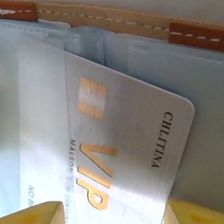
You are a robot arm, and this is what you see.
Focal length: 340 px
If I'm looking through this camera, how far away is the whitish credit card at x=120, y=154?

The camera is 9.8 centimetres from the whitish credit card at x=120, y=154.

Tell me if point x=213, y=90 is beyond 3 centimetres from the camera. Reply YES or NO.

YES

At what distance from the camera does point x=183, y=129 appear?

Its depth is about 8.6 centimetres.

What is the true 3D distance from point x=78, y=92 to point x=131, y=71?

It's about 1.8 centimetres.

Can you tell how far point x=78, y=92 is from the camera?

9.7 centimetres from the camera.

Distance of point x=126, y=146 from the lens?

Somewhere near 9.6 centimetres.

